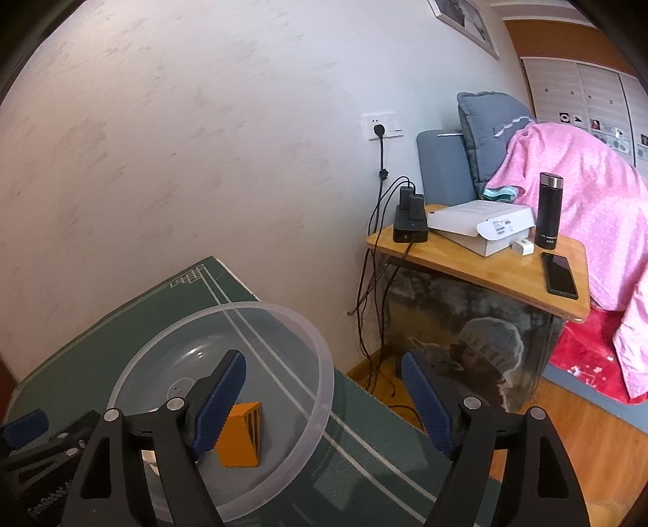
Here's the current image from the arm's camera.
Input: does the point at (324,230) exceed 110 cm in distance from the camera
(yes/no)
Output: No
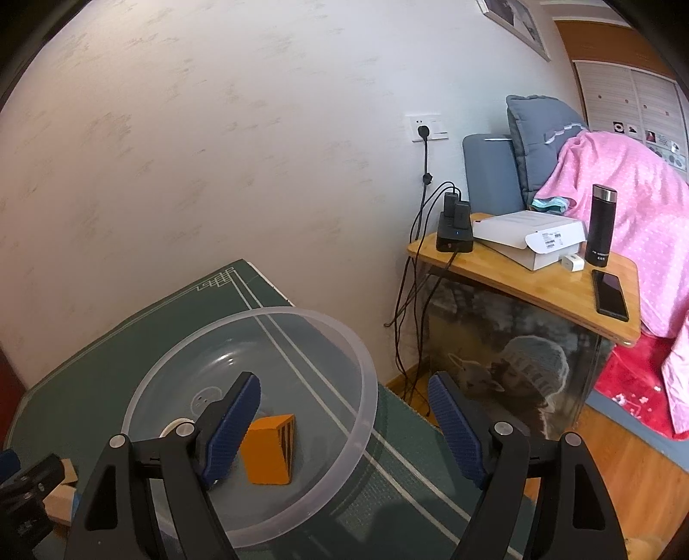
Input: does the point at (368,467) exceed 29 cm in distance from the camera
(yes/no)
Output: No
